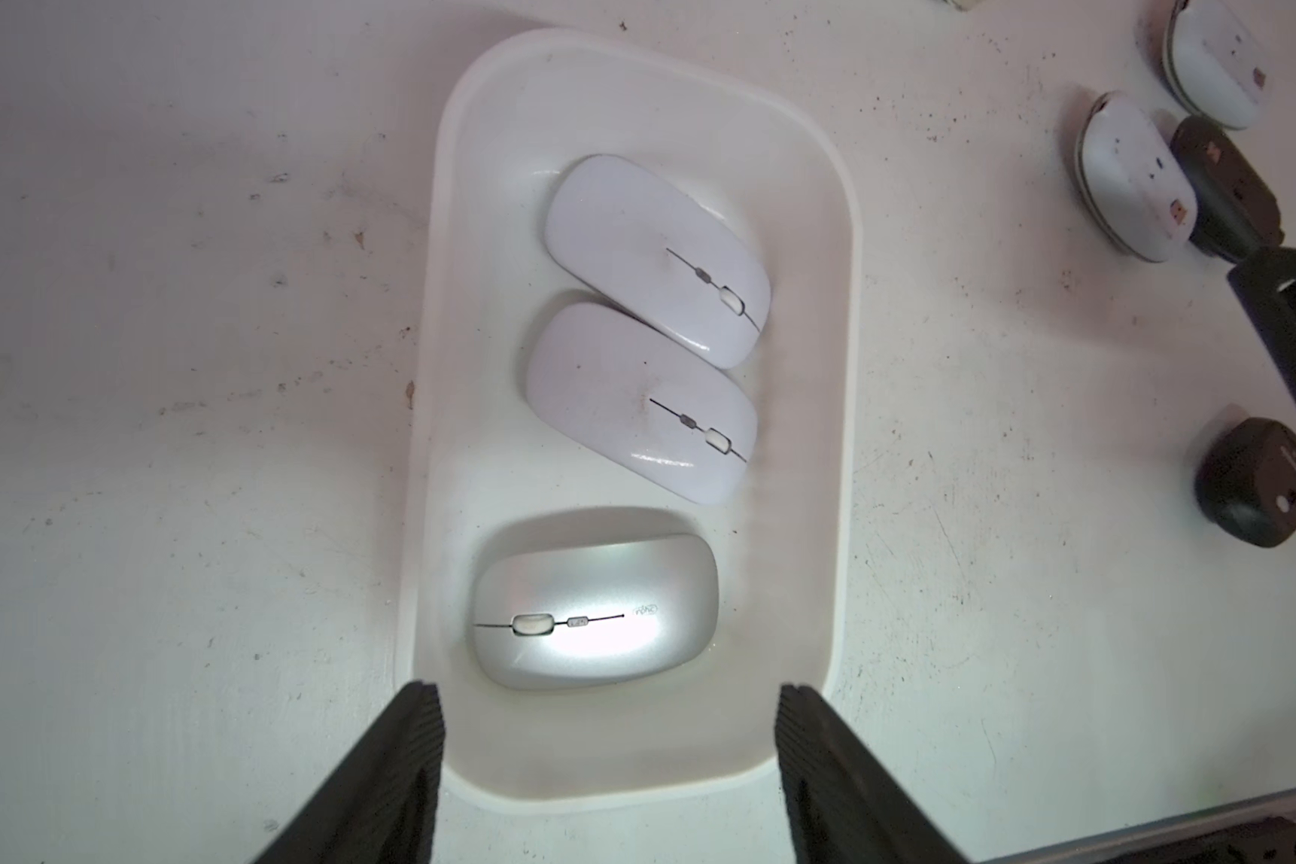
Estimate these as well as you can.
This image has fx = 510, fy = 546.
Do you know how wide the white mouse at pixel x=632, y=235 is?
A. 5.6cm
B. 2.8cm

A

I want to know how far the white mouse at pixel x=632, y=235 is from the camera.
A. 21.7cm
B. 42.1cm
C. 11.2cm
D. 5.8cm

A

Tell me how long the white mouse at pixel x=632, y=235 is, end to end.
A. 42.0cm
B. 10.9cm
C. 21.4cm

B

